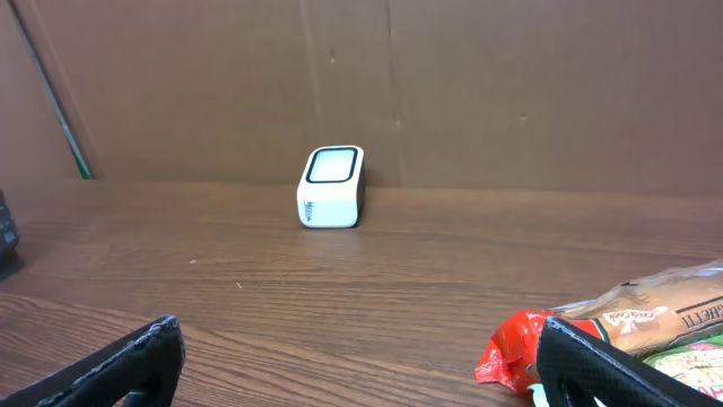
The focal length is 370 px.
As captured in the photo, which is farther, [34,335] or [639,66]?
[639,66]

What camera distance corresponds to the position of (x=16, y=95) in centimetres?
89.4

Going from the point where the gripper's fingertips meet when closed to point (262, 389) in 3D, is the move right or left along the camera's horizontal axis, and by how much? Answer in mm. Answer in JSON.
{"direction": "left", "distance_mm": 80}

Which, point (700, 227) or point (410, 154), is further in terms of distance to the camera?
point (410, 154)

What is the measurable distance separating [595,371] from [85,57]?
103.2cm

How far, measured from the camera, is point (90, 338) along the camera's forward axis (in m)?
0.383

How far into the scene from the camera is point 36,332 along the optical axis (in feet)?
1.321

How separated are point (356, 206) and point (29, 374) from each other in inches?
15.47

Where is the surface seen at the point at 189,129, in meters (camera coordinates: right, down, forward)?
(-0.361, -0.155, 0.779)

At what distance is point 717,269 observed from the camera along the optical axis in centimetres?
29.5

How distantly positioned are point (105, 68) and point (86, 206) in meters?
0.302

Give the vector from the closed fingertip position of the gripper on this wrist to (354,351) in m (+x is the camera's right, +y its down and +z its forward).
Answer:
(-0.003, 0.100, 0.236)

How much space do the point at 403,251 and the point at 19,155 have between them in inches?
40.61

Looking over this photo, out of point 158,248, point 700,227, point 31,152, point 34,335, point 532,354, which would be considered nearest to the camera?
point 532,354

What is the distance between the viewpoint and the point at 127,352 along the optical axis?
0.072 meters

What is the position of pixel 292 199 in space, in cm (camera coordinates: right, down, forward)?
(-11.9, -0.4, 66.1)

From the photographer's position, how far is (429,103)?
58.7cm

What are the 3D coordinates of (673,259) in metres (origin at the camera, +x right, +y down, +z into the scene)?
(0.342, 0.062, 0.392)

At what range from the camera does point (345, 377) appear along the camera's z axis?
30.7 centimetres

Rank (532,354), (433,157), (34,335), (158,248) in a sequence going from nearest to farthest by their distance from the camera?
(532,354), (34,335), (158,248), (433,157)

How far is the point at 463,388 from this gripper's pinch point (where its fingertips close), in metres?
0.235

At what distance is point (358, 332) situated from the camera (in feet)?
1.150

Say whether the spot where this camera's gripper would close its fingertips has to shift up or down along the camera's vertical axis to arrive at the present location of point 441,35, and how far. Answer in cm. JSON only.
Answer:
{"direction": "up", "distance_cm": 28.1}

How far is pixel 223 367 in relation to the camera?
0.329m

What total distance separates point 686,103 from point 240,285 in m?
0.620

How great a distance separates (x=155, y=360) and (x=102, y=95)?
961 mm

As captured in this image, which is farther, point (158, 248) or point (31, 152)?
point (31, 152)
